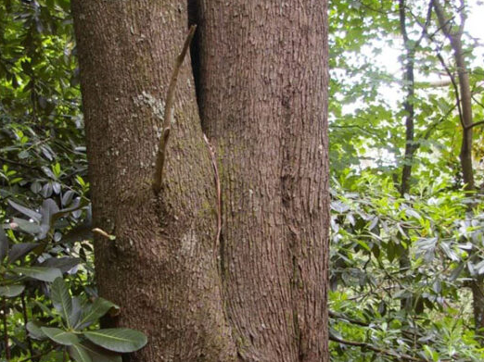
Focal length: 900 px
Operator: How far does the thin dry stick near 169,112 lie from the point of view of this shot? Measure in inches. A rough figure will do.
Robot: 64 inches.
